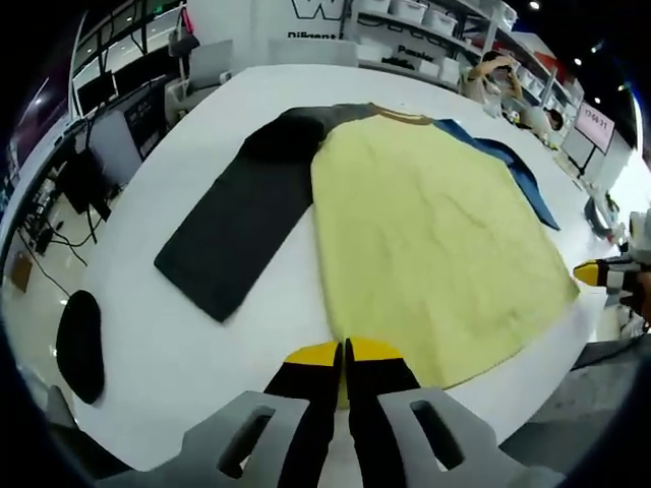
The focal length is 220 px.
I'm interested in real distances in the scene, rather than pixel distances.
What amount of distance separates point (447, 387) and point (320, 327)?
0.316 feet

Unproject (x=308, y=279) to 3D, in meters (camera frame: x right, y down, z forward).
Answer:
(-0.015, 0.024, 0.147)

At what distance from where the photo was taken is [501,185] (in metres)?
0.257

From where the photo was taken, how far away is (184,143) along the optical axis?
247 mm

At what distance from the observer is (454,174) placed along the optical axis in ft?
0.802

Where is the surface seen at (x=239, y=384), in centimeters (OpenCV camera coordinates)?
(-5.4, 8.4, 10.1)

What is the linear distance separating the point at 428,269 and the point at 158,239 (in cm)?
23.5

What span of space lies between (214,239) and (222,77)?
1.804 metres

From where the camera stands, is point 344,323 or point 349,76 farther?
point 349,76

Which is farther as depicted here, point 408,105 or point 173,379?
point 408,105

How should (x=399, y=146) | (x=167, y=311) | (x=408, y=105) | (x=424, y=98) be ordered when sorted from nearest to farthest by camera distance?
(x=167, y=311) → (x=399, y=146) → (x=408, y=105) → (x=424, y=98)

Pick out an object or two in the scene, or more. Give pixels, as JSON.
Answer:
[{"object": "white table", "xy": [153, 336]}]

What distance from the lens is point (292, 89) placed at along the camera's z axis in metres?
0.406

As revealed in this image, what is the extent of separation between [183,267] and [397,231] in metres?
0.174

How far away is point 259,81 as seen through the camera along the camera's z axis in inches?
18.45

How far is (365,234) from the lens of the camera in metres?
0.170

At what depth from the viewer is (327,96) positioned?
1.271ft

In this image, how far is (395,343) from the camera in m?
0.121
